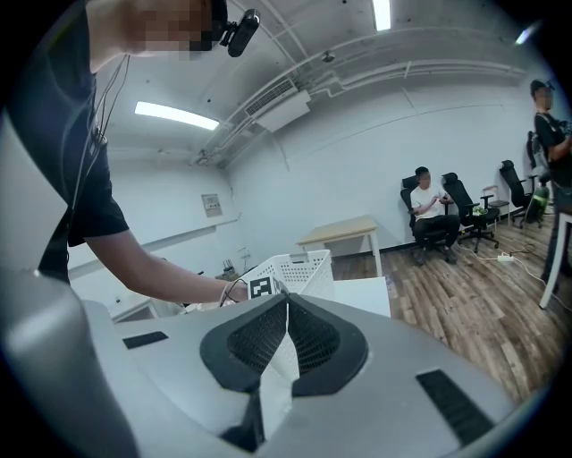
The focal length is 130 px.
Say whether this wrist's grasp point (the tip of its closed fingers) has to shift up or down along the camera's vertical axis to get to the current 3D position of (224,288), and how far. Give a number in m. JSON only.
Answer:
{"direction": "down", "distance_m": 0.092}

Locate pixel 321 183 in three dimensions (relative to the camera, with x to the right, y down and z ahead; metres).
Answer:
(0.625, -0.810, 2.393)

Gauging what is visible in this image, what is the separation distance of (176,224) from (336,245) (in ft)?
10.418

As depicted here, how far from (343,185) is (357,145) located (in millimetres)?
748

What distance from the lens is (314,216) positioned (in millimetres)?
2595

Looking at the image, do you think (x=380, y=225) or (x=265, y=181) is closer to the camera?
(x=380, y=225)

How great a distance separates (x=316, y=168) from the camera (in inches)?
93.14

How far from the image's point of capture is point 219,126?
6.245ft

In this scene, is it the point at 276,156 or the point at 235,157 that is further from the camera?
the point at 235,157

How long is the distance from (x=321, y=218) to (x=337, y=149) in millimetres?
1295

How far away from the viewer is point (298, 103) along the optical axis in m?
1.736

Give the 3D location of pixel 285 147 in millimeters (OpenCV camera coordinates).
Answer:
(-38, -1655, 2542)

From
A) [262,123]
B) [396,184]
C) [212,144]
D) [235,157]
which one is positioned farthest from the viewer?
[235,157]

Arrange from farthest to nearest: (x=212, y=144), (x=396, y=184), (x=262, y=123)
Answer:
1. (x=212, y=144)
2. (x=262, y=123)
3. (x=396, y=184)

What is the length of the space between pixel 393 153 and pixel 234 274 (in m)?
3.924

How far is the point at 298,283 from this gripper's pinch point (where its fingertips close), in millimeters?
449

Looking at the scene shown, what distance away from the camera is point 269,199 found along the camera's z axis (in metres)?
2.984

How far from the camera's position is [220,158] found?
3.045m

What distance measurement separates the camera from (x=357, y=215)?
7.285ft

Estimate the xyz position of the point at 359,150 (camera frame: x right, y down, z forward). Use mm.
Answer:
(1222, -1302, 1952)

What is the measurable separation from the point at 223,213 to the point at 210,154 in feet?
4.730

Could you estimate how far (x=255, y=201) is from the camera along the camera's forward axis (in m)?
3.187

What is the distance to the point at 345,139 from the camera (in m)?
2.007

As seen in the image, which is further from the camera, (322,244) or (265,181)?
(265,181)

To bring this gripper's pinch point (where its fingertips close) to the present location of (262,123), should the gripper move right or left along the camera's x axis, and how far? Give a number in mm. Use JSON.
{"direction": "left", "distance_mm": 438}

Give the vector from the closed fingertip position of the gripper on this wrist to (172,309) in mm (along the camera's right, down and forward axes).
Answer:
(-467, 281, 299)

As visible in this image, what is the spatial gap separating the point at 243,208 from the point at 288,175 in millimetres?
1500
